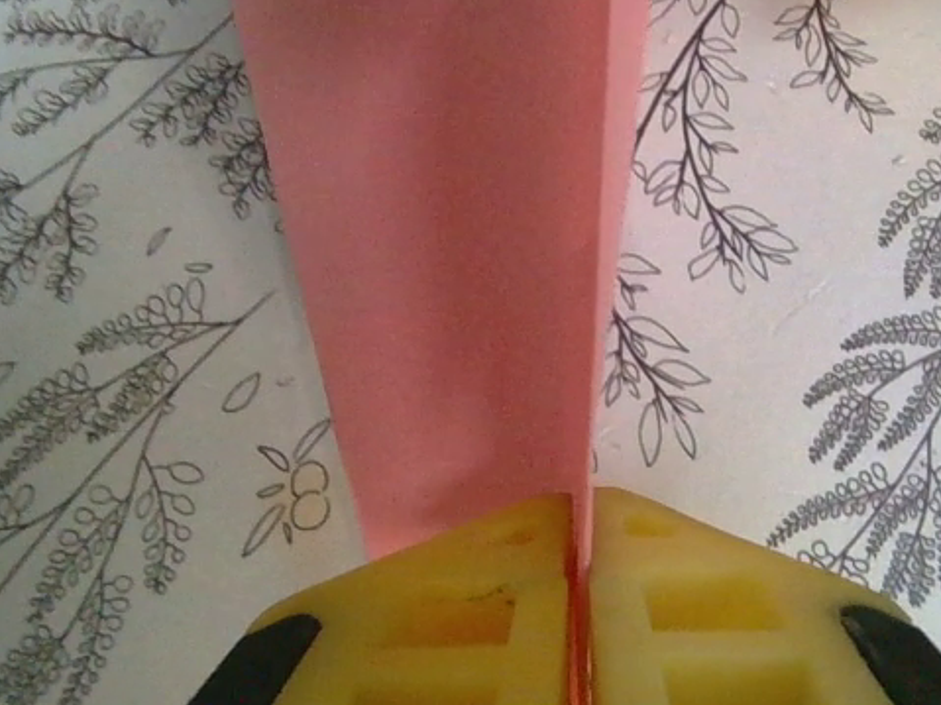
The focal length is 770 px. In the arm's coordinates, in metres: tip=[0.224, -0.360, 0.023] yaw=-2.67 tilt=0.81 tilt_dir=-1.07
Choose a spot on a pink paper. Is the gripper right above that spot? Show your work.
Pink paper: at (442, 52)
Going straight down, the gripper lands at: (580, 528)
Gap right in the picture ≈ -0.019 m
Gap up in the picture ≈ 0.069 m
Picture right, in the arm's axes = (cos(yaw), sin(yaw)) = (cos(-2.67), sin(-2.67)) = (-0.891, -0.454)
Picture up, in the arm's axes = (-sin(yaw), cos(yaw)) = (0.454, -0.891)
Move = gap right × picture right + gap up × picture up = -0.019 × (-0.891, -0.454) + 0.069 × (0.454, -0.891) = (0.048, -0.053) m
Target = tip + move = (0.224, -0.360) + (0.048, -0.053) = (0.272, -0.413) m
Distance to move = √(0.048² + (-0.053)²) = 0.072 m
Lined up (within 0.02 m)? 0.072 ≥ 0.02, so no
